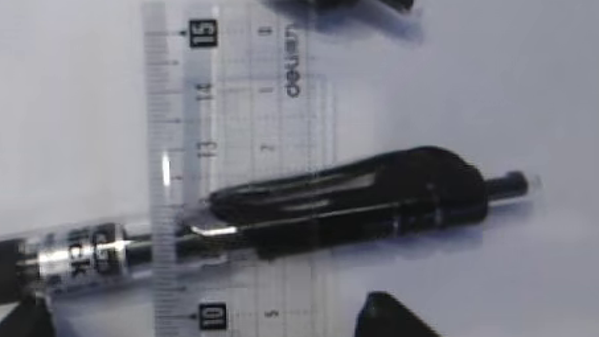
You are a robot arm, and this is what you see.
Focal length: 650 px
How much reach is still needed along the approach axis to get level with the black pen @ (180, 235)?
0.7 centimetres.
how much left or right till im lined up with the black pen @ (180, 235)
0.4 centimetres left.
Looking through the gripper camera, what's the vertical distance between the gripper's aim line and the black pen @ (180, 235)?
1.3 centimetres up.
